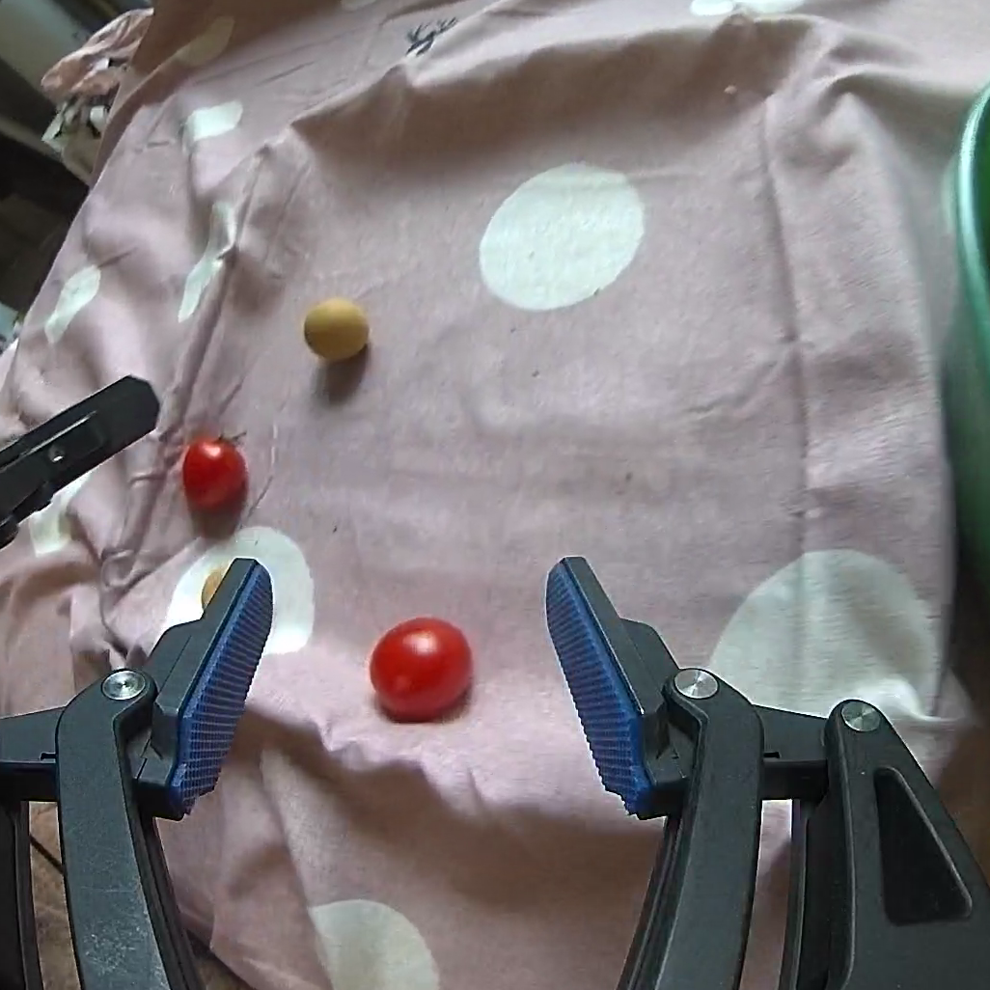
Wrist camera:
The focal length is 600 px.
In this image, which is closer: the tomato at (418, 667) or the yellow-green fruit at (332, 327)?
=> the tomato
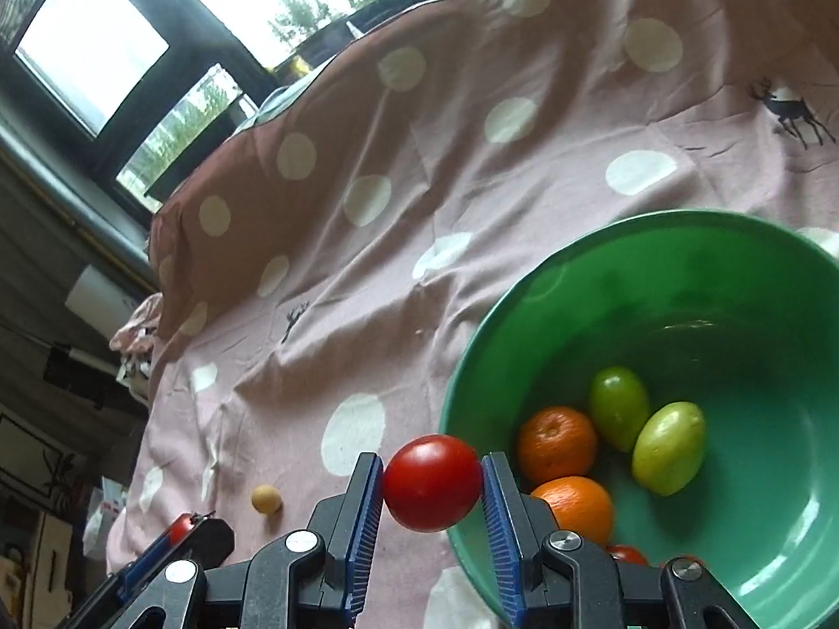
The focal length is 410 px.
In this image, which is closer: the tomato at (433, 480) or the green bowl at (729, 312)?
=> the tomato
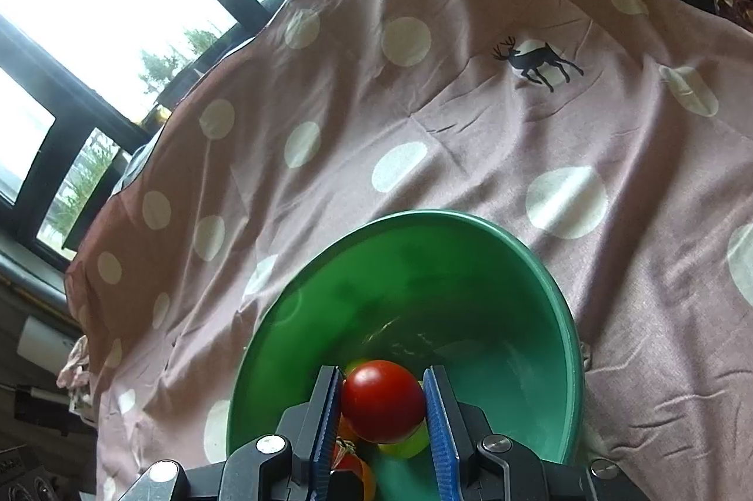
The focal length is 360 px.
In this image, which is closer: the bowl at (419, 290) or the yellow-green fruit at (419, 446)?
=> the yellow-green fruit
